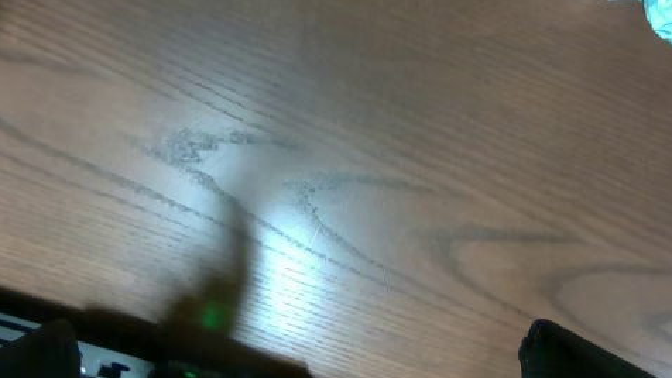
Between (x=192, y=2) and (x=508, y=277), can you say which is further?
(x=508, y=277)

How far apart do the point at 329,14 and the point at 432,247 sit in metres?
0.19

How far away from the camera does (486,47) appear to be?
300mm

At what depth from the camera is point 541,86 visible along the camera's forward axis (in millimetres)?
312

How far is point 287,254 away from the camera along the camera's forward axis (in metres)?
0.35

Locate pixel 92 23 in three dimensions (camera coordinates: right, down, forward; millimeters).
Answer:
(-157, -107, 281)

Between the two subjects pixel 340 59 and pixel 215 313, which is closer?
pixel 340 59

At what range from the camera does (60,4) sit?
0.28 metres

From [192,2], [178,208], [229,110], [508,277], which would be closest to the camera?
[192,2]

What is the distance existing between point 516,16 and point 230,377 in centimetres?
34.8

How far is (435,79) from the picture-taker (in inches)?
12.08

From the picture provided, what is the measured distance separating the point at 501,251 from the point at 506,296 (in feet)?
0.14

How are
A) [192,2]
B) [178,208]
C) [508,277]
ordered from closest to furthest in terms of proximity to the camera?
[192,2]
[178,208]
[508,277]

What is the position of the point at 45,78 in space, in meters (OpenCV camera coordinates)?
(-0.197, -0.075, 0.293)

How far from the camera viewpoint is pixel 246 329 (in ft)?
1.25

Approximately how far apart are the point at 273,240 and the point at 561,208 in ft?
0.70

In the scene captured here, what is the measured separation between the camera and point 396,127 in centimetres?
31.8

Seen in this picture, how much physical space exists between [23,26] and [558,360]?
34.0cm

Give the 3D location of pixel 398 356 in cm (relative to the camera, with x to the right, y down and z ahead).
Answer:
(5.3, 14.4, 39.9)

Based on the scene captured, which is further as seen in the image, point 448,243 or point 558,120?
point 448,243

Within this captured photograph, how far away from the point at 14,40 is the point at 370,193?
10.36 inches

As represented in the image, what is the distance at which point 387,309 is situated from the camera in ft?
1.24

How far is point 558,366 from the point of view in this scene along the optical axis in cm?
8.3
